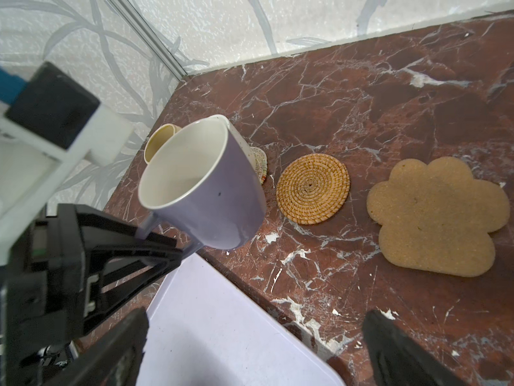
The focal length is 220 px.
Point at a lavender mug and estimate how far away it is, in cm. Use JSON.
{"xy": [212, 194], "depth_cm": 15.3}
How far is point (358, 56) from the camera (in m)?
0.380
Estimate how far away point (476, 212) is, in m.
0.212
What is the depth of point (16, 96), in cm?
10.1
